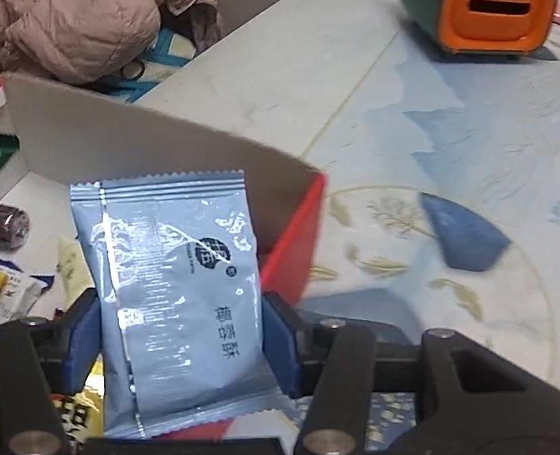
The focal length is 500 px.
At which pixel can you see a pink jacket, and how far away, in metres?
(88,3), 0.849 metres

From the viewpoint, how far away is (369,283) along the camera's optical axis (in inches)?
14.52

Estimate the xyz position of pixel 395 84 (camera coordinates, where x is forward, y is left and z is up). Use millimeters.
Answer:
(543, -135, 158)

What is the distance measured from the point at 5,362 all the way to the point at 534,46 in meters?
0.69

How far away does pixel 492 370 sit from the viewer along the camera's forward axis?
84 mm

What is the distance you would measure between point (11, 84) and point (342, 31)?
0.43 meters

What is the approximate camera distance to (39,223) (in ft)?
1.25

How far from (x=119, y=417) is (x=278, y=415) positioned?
18.9 centimetres

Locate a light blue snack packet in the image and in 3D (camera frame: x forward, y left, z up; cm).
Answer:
(175, 283), at (13.6, 2.9, -1.6)

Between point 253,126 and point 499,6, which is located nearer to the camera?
point 253,126

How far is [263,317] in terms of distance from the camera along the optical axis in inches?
5.50

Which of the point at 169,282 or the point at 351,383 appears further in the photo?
the point at 169,282

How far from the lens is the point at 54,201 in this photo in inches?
15.68

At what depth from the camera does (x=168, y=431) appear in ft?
0.42

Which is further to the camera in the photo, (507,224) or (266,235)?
(507,224)

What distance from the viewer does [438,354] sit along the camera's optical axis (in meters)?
0.09

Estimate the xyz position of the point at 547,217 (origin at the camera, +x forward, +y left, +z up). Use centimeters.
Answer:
(42.1, -25.3, 0.4)

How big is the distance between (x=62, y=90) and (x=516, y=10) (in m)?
0.54

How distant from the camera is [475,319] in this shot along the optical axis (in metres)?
0.35
